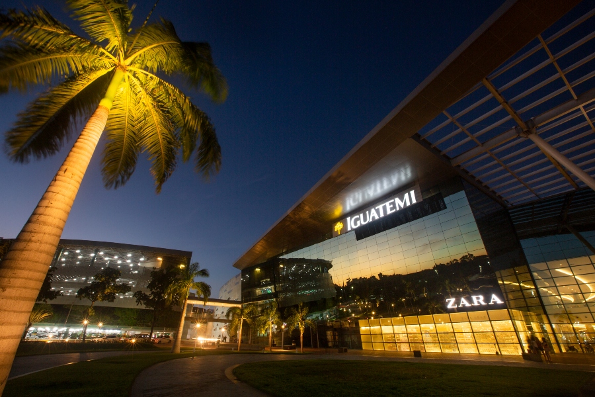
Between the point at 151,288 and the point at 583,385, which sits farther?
the point at 151,288

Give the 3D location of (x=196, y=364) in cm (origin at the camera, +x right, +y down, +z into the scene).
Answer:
(-641, 1053, 1650)

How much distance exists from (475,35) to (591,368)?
62.6 ft

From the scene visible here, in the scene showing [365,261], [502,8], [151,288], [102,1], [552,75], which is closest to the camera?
[102,1]

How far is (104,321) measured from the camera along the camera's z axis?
6775cm

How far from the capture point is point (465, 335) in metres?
23.8

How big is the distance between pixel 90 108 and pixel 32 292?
7.30 meters

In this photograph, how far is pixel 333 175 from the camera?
27.4 meters

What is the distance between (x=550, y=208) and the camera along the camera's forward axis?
99.5 ft

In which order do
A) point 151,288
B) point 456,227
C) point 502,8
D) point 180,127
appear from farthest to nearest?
point 151,288
point 456,227
point 502,8
point 180,127

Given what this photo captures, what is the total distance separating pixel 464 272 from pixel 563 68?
16903 mm

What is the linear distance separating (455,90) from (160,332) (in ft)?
300

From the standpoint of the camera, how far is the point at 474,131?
21078mm

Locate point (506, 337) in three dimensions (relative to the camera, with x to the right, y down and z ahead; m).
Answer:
(17.40, 11.61, 21.66)

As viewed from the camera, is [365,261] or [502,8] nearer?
[502,8]

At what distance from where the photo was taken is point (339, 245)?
38.8 metres

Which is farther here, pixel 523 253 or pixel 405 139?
pixel 523 253

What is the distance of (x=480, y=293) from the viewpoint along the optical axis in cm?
2278

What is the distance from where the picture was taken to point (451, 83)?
56.1ft

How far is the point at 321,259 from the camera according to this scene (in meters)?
41.2

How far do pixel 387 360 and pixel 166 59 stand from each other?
22.7 m

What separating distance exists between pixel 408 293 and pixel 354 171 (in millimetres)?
14512

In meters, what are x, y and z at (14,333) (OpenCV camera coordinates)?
(-4.69, 2.24, 4.30)
